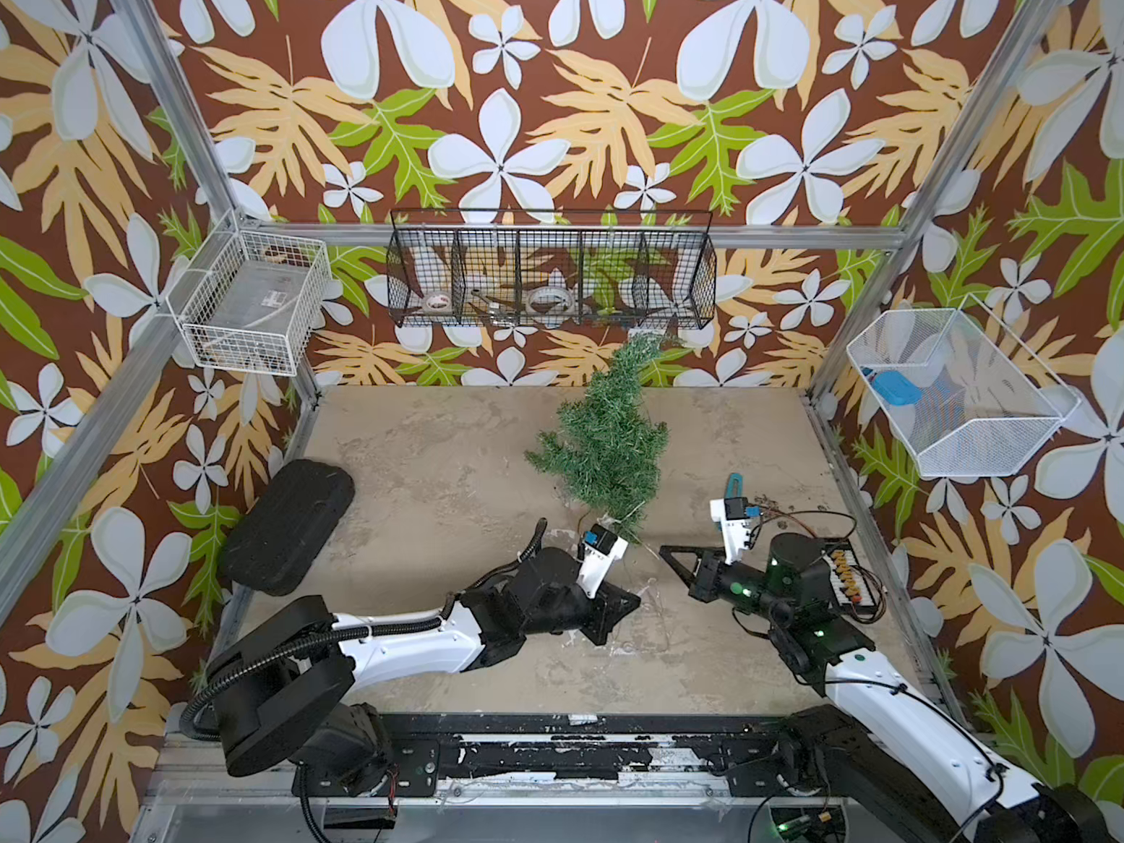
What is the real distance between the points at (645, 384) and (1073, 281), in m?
0.737
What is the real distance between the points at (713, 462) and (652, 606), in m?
0.364
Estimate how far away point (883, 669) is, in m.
0.560
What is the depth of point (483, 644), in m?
0.589
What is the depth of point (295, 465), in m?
1.027
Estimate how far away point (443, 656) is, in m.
0.555
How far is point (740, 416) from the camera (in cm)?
119.0
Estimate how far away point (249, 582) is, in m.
0.893
